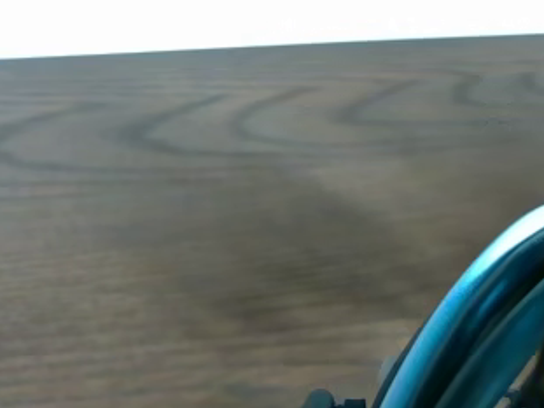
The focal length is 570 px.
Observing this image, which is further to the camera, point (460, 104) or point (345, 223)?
point (460, 104)

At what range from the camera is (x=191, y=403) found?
0.40 meters

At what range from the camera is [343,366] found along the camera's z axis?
0.42 meters

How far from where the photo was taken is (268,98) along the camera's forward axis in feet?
1.86

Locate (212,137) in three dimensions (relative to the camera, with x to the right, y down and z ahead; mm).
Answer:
(-51, -60, 534)

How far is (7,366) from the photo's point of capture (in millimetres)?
409

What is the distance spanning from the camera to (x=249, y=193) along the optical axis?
0.50 m

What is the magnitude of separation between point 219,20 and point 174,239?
0.749ft

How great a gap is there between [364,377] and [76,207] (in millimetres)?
263

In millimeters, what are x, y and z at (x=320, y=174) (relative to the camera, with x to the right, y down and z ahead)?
(46, -27, 521)

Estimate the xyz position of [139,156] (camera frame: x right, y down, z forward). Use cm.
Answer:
(-11.0, -4.0, 51.4)

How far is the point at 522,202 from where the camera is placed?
523 millimetres

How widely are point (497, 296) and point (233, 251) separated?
0.40 m

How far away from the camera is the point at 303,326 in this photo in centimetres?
43.8

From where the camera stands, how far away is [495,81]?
0.61m

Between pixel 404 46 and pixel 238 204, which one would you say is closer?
pixel 238 204

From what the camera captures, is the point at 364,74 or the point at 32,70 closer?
the point at 32,70

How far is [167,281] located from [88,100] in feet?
0.64

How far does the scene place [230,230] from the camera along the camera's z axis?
48.1 centimetres

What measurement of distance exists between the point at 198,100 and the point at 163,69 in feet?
0.17

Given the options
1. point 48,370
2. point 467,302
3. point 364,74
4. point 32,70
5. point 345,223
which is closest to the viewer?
point 467,302

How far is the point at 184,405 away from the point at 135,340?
0.06m

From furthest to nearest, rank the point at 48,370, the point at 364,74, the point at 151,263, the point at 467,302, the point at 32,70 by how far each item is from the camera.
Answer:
the point at 364,74
the point at 32,70
the point at 151,263
the point at 48,370
the point at 467,302
